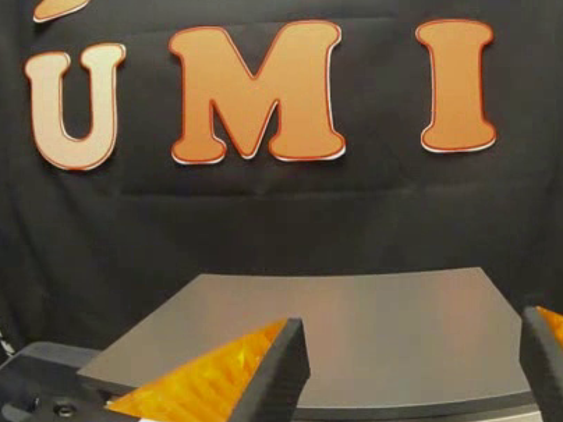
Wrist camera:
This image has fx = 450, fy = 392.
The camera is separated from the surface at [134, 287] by 105.7 centimetres.
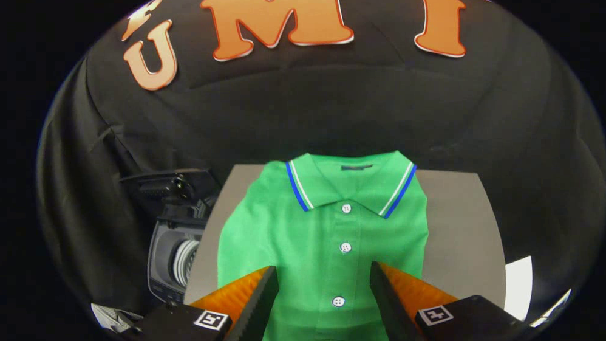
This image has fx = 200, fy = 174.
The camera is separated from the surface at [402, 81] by 45.3 centimetres.
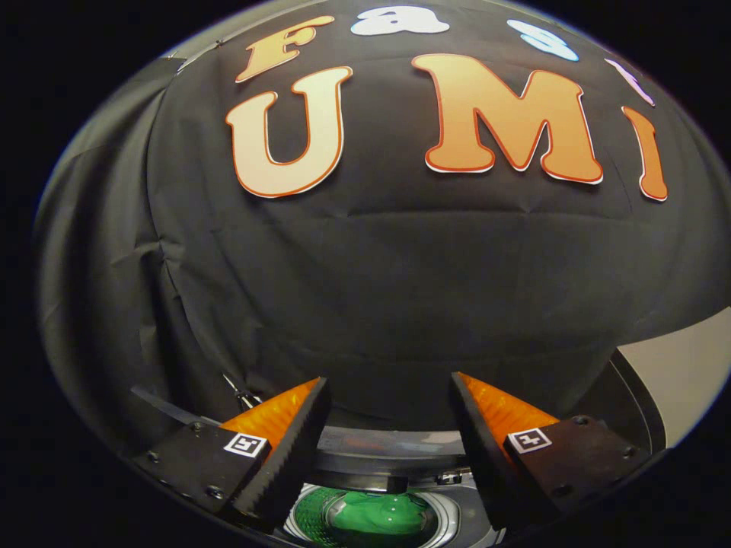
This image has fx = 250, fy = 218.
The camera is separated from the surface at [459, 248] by 41.1 centimetres.
